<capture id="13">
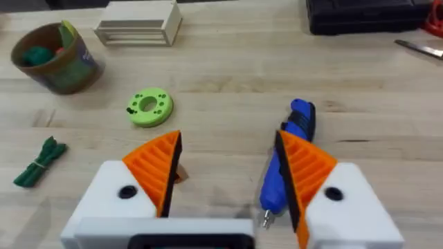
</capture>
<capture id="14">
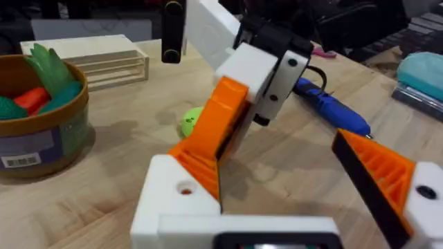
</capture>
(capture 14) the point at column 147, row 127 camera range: 409 millimeters
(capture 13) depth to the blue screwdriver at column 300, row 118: 428 millimeters
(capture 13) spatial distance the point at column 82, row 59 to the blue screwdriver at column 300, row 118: 468 millimeters
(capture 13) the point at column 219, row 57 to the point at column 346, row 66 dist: 269 millimeters
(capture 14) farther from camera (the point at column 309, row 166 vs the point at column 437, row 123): the point at column 437, row 123
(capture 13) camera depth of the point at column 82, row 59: 543 millimeters
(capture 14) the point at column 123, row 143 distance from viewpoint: 372 millimeters
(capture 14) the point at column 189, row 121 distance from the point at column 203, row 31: 176 millimeters
